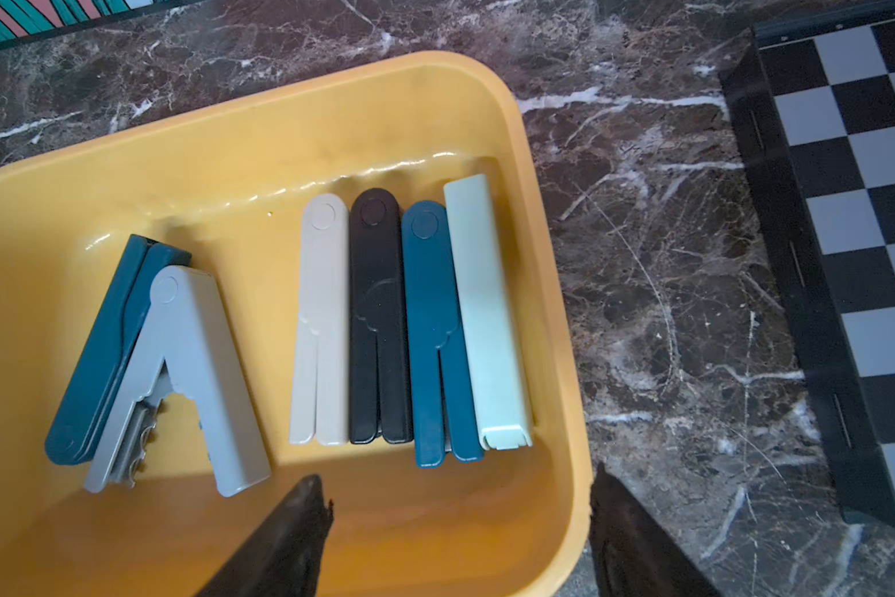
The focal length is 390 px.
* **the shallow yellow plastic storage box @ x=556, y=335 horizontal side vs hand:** right
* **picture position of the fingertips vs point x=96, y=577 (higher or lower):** higher
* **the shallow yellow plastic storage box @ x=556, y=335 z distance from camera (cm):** 17.0
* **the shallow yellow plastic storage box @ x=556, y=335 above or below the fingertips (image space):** above
